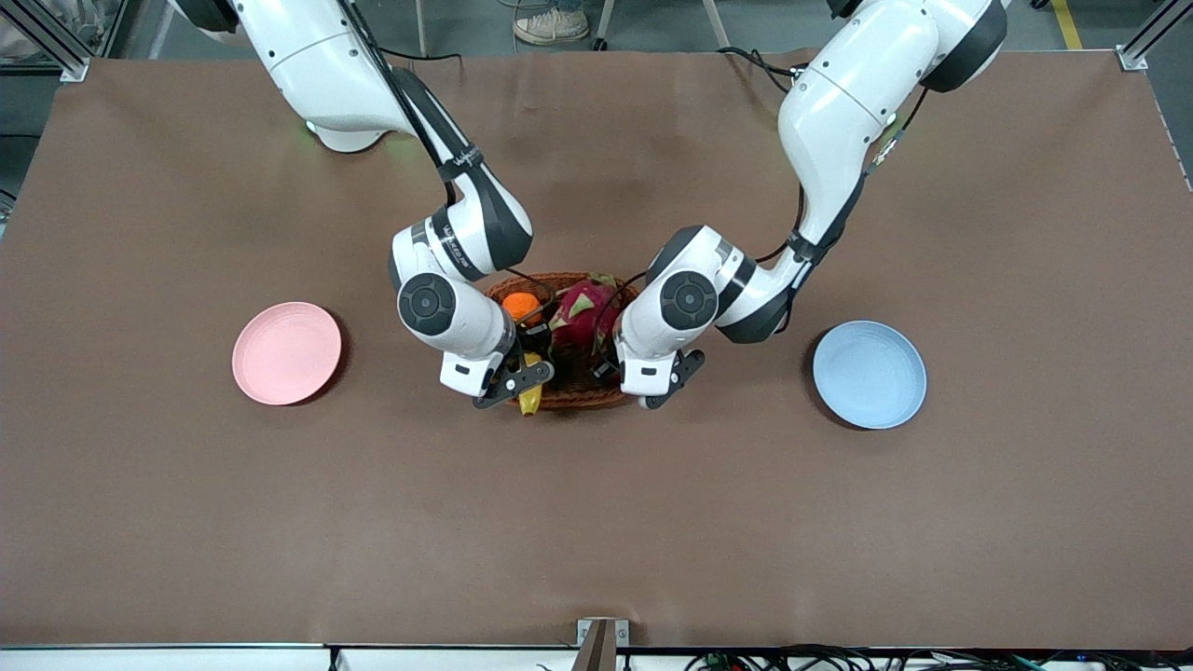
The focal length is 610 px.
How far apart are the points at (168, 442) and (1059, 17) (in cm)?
331.7
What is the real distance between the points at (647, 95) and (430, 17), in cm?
158.1
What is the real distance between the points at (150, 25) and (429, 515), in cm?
262.2
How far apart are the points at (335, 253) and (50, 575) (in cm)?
70.1
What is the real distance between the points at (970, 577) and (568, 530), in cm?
65.0
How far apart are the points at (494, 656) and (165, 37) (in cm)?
277.9
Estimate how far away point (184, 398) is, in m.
1.11
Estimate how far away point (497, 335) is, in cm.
78.7
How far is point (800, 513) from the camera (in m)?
1.02
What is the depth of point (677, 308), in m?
0.70
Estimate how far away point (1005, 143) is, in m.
1.28
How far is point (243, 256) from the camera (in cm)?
120.7
